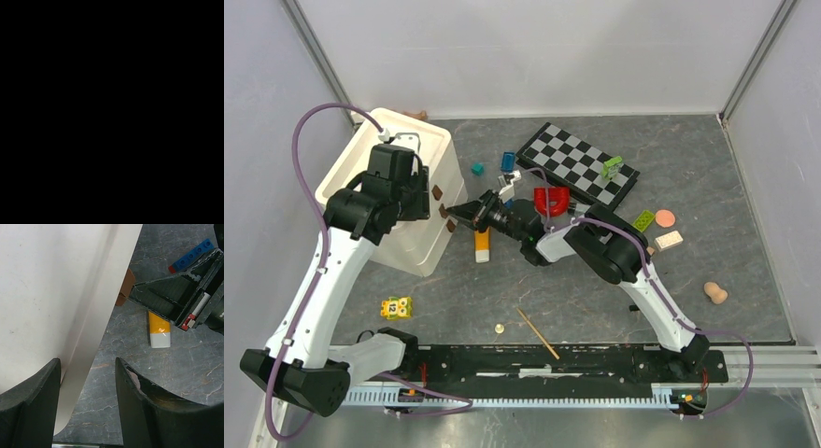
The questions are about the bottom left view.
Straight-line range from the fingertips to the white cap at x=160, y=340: 25 centimetres.
